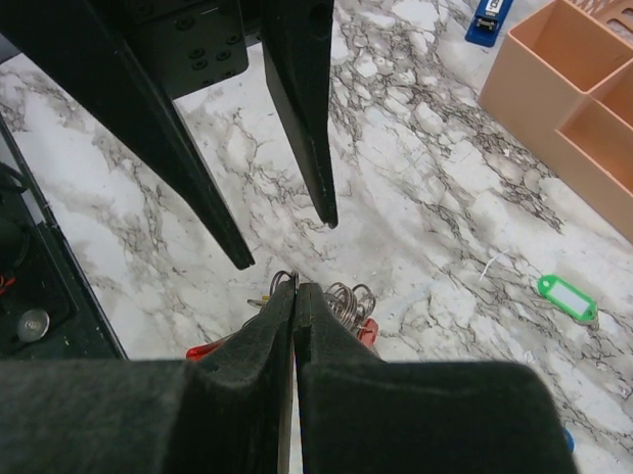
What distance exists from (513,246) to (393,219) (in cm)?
10.9

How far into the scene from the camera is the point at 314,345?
0.281 ft

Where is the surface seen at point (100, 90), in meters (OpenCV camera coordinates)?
(-0.057, -0.039, 0.105)

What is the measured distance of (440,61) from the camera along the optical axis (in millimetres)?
434

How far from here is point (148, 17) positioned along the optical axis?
12.2cm

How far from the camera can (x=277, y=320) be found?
0.336ft

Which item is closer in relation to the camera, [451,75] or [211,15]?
[211,15]

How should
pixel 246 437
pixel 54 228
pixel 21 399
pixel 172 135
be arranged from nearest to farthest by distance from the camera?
pixel 21 399 < pixel 246 437 < pixel 172 135 < pixel 54 228

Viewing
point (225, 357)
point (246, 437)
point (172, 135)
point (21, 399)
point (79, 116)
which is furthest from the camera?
point (79, 116)

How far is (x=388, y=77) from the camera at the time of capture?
0.432 m

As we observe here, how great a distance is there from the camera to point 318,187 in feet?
0.499

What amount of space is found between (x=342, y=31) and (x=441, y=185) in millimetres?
221

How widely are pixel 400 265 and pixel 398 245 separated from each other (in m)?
0.018

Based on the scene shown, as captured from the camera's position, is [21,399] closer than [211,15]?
Yes

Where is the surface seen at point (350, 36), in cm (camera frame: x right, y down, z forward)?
(3.8, -22.8, 45.6)

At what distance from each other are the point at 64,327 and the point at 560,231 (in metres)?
0.459

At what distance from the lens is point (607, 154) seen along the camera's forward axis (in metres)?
0.351

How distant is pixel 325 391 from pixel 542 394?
0.059ft

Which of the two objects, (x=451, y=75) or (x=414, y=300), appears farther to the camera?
(x=451, y=75)

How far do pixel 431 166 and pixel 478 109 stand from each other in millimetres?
83

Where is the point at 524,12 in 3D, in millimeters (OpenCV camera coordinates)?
(233, -252, 449)

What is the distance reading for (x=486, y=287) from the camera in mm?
347

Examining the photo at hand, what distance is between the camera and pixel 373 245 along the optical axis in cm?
36.8
